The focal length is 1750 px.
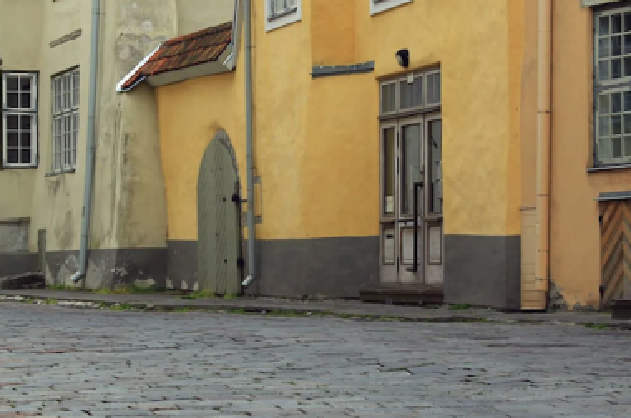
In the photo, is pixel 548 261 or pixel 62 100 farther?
pixel 62 100

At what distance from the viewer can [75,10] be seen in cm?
3056

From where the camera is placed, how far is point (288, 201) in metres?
23.6

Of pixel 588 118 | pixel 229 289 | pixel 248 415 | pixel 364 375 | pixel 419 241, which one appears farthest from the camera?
pixel 229 289

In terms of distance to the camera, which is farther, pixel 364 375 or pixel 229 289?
pixel 229 289

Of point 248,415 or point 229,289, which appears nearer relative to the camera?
point 248,415

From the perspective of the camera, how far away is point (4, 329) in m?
17.2

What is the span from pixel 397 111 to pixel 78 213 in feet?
31.8

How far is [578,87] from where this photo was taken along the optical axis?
18322 millimetres

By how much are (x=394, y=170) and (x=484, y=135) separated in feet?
9.91

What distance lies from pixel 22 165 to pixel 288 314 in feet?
44.2

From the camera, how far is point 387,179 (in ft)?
73.6

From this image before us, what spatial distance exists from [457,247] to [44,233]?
13.7 meters

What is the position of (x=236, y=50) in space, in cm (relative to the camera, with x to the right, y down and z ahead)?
(-114, -230, 2531)

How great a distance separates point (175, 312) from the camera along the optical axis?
21.8 metres

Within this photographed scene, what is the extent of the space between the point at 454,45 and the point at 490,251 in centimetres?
253

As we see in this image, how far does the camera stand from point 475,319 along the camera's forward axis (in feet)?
58.2

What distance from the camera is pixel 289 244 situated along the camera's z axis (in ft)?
77.5

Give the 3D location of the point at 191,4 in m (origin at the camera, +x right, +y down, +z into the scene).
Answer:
(-2.06, -3.41, 28.98)

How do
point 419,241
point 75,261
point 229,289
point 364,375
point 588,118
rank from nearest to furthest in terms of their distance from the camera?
point 364,375 < point 588,118 < point 419,241 < point 229,289 < point 75,261

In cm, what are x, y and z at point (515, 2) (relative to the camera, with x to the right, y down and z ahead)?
(216, -223, 1881)

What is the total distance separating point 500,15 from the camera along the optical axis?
18.9 m

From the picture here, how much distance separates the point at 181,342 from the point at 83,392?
4.06 metres
